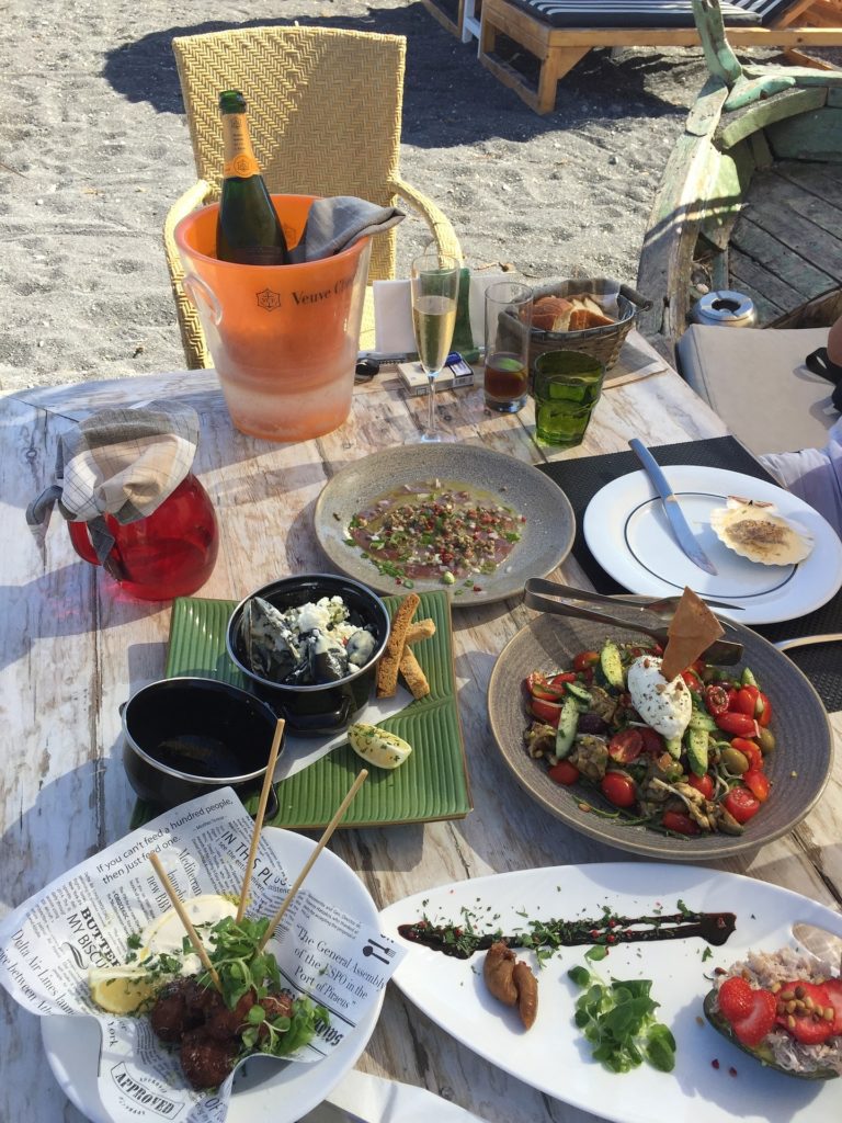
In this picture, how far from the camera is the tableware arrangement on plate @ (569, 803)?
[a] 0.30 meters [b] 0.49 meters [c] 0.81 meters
[c] 0.81 meters
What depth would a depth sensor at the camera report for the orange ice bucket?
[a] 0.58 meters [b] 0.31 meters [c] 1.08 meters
[c] 1.08 meters
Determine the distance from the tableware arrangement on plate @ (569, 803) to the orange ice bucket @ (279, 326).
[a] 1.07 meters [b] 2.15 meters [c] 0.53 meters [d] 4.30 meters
[c] 0.53 meters
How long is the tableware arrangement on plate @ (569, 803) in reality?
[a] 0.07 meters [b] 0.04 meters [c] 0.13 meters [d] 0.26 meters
[d] 0.26 meters
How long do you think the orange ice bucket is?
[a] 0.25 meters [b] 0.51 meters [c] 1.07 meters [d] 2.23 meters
[a] 0.25 meters
